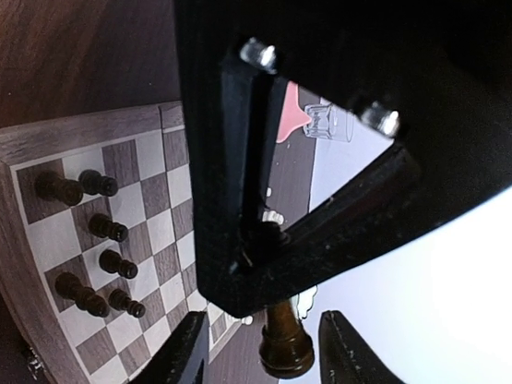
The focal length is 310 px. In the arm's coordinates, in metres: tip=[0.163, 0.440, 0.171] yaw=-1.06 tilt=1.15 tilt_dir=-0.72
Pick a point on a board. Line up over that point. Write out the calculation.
Board: pixel (35, 238)
Spot straight below the gripper: (54, 248)
Gap right in the picture ≈ -0.011 m
Gap up in the picture ≈ 0.009 m
Picture right, in the arm's axes = (cos(yaw), sin(yaw)) = (cos(-1.06), sin(-1.06)) = (0.489, -0.872)
Picture up, in the arm's axes = (-sin(yaw), cos(yaw)) = (0.872, 0.489)
Move = gap right × picture right + gap up × picture up = -0.011 × (0.489, -0.872) + 0.009 × (0.872, 0.489) = (0.002, 0.014) m
Goal = tip + move = (0.163, 0.440) + (0.002, 0.014) = (0.165, 0.454) m
Length of the move = √(0.002² + 0.014²) = 0.014 m
Lined up to begin with (within 0.02 m)? 0.014 < 0.02, so yes
